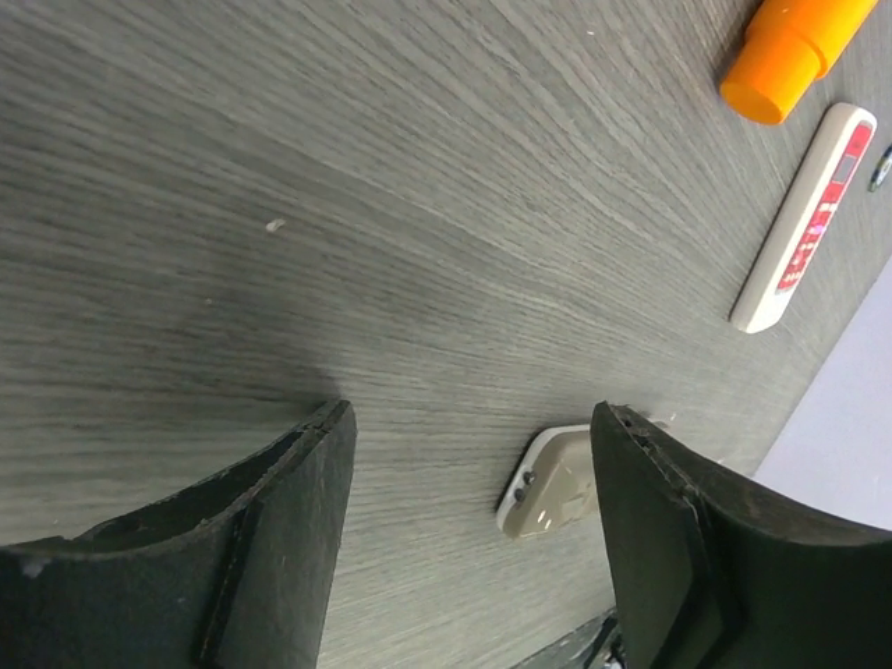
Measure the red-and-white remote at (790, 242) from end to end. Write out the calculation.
Real size ≈ 13.1 cm
Opposite edges: (746, 332), (858, 107)
Apparent size = √((858 - 746)² + (332 - 107)²) = 251 px
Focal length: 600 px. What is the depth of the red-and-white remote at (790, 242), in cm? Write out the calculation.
Depth = focal length · real size / apparent size = 600 · 13.1 / 251 = 31.3 cm
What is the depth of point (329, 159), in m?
0.115
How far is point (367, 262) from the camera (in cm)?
13.5
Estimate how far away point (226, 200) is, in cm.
10.5
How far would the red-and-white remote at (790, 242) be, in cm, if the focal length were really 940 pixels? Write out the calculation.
Depth = focal length · real size / apparent size = 940 · 13.1 / 251 = 49.1 cm
